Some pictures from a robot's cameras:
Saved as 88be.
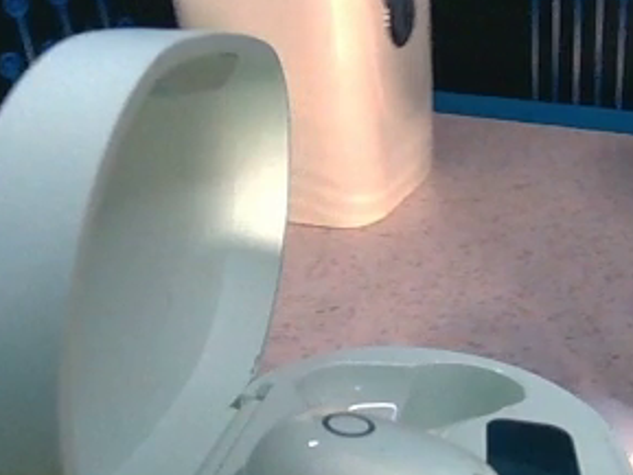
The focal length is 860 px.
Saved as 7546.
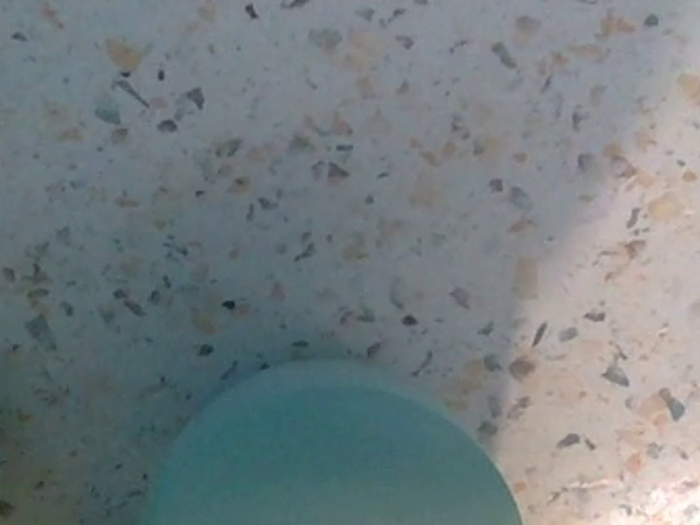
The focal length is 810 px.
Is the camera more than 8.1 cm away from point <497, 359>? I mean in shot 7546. Yes.
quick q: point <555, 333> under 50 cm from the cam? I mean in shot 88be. Yes.
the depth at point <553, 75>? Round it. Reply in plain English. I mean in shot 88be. Roughly 70 cm from the viewpoint.
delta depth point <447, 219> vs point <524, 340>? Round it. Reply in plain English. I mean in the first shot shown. 13 cm farther.
